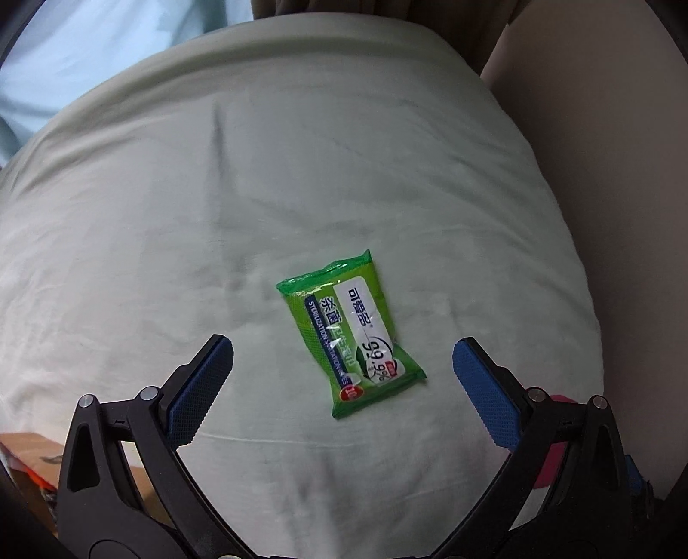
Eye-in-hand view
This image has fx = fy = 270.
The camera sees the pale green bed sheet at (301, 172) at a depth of 25.4 cm.
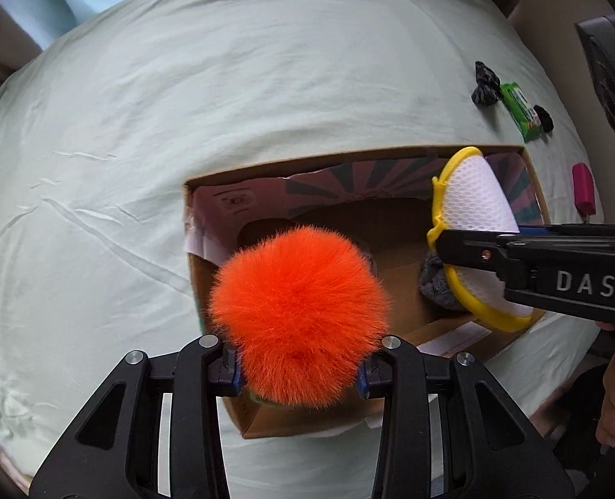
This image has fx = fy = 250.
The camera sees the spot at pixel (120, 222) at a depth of 24.7 cm.
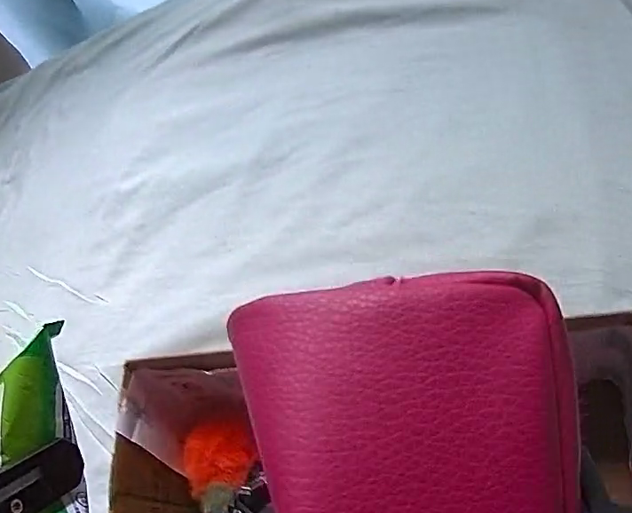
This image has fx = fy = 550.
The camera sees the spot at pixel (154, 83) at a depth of 57.9 cm.
